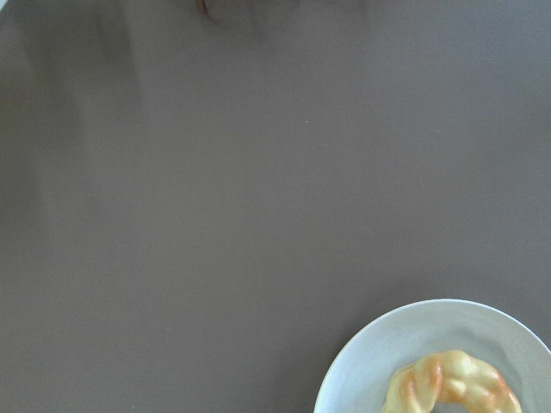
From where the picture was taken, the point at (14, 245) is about 242 millimetres away.
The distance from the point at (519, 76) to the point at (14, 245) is 348 millimetres.
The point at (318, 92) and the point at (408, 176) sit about 81 millimetres from each other.
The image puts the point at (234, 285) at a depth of 249 millimetres.
